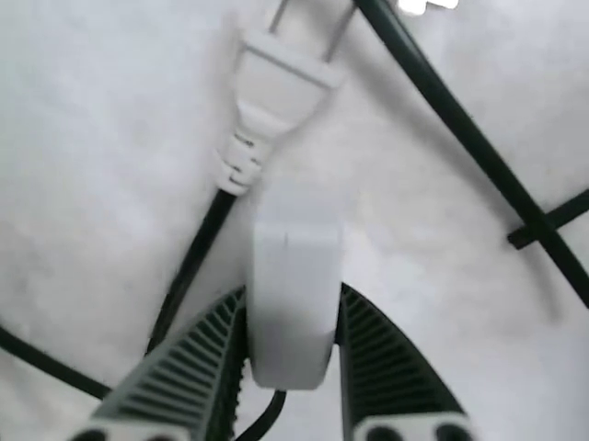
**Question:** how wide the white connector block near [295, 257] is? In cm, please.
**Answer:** 2.1 cm.

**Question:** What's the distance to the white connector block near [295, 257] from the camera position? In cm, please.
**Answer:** 9.3 cm.

